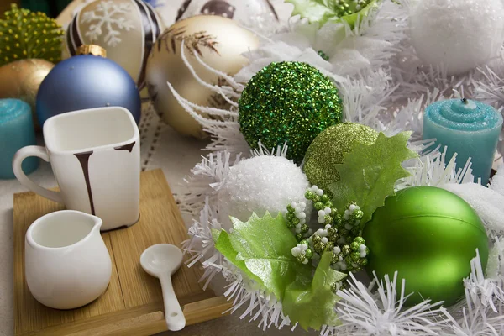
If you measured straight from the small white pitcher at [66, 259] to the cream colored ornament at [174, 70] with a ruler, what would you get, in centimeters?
roughly 20.4 cm
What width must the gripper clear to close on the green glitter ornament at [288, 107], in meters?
Somewhere near 0.062 m.
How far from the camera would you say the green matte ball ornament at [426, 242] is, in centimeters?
Maybe 39.4 cm.
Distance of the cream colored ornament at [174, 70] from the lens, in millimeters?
Somewhere near 587 mm.
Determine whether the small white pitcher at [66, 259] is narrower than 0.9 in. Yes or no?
no
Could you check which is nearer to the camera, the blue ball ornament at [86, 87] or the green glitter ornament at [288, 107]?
The green glitter ornament is closer.
